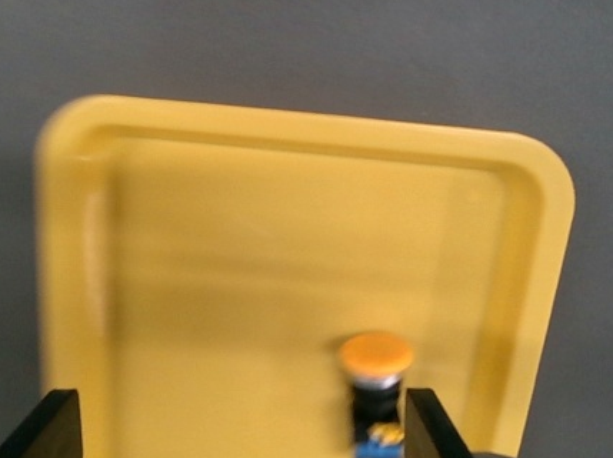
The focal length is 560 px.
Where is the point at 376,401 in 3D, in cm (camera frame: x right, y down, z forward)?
(3.7, 9.2, 30.1)

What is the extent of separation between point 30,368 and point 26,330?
0.089 feet

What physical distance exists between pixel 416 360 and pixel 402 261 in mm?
62

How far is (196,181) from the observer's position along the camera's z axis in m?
0.302

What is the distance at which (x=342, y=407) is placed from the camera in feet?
1.116

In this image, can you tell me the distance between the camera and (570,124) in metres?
0.292

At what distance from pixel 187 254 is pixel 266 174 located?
0.065 meters

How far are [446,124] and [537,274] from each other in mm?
89

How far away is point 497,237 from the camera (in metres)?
0.306

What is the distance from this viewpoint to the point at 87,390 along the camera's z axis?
1.061ft

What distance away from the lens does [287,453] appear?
1.150 ft

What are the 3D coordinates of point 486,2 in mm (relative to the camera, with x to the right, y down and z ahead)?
(89, -113, 276)

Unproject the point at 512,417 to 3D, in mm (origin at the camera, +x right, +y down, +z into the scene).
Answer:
(110, 102, 308)

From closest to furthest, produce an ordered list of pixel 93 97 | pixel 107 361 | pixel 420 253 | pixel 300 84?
pixel 93 97
pixel 300 84
pixel 420 253
pixel 107 361

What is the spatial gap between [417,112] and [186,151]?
0.125 metres

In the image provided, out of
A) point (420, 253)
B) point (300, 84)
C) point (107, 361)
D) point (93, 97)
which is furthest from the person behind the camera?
point (107, 361)

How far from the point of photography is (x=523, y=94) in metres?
0.288

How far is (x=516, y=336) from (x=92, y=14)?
279 mm

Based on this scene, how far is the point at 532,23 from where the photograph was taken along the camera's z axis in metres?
0.279

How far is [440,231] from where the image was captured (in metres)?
0.308

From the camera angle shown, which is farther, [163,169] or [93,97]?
[163,169]

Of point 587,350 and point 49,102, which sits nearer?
point 49,102
